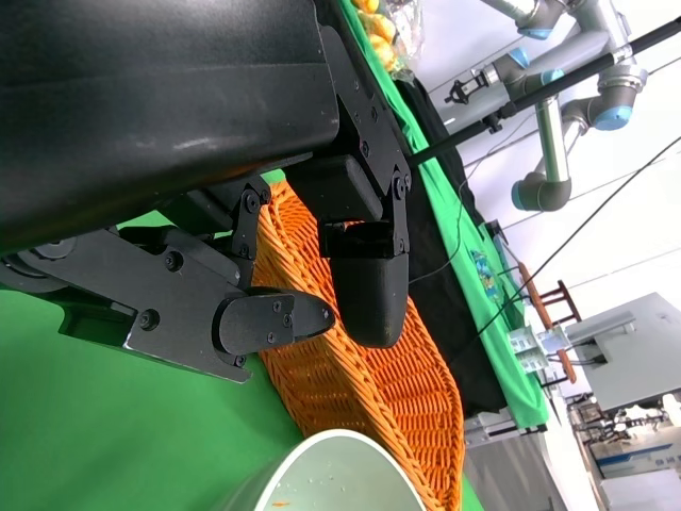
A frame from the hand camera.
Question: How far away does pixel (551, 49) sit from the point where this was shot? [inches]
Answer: 59.0 in.

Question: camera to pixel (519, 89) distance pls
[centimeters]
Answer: 134.6 cm.

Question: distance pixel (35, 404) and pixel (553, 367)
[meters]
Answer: 1.138 m.

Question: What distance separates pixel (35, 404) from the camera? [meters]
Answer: 0.191 m.

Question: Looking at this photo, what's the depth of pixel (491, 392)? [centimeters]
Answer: 96.4 cm.

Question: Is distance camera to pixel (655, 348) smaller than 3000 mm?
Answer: Yep.

